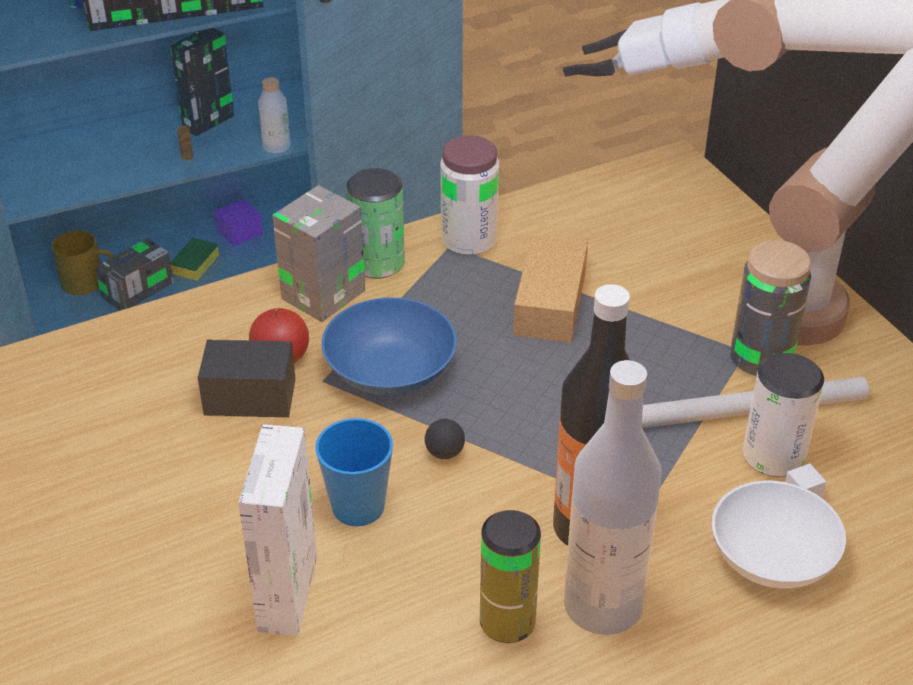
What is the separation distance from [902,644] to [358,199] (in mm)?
767

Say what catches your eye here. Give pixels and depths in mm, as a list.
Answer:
- bowl (777, 533): 1438 mm
- can (782, 413): 1437 mm

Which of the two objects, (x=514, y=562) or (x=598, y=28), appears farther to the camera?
(x=598, y=28)

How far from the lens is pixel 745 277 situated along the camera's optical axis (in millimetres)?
1550

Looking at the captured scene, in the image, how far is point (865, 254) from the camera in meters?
1.77

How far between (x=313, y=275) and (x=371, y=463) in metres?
0.28

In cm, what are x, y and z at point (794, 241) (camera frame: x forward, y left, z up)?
(157.8, -37.1, 11.1)

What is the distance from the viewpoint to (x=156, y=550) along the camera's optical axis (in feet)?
4.68

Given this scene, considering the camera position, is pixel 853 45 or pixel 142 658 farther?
pixel 853 45

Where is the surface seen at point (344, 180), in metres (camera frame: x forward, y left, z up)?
(2.501, 0.195, 0.283)

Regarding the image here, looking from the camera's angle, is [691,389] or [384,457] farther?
[691,389]

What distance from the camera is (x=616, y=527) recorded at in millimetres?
1250

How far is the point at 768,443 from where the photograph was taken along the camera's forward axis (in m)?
1.47

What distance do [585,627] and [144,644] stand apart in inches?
16.28

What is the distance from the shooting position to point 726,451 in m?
1.53

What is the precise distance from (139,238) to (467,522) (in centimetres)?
168.0

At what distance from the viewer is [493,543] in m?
1.26

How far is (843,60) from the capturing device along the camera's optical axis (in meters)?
1.69
